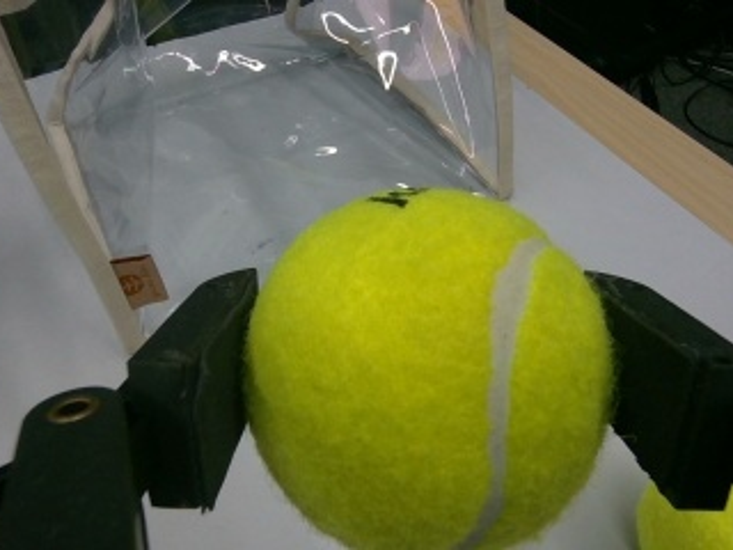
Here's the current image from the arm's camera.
From where this photo was taken, how far away is the yellow tennis ball seen at column 431, row 367? Give it in m. Answer in a sentence.
Relative to the camera, the yellow tennis ball seen at column 431, row 367 sits at a depth of 0.067 meters.
When you look at this picture and think about how far things are from the camera, which would you say is nearer, the surface at column 134, row 127 or the surface at column 250, row 347? Answer in a sentence.
Looking at the surface at column 134, row 127 and the surface at column 250, row 347, the camera sits closer to the surface at column 250, row 347.
In this picture, how far from the camera is the surface at column 191, row 120? Give it in m. Answer in a sentence.
From the lens, the surface at column 191, row 120 is about 0.371 meters away.
Work out whether the surface at column 381, row 342 or the surface at column 729, row 156 is the more distant one. Answer in a sentence.
Between the surface at column 381, row 342 and the surface at column 729, row 156, the greater distance from the camera belongs to the surface at column 729, row 156.
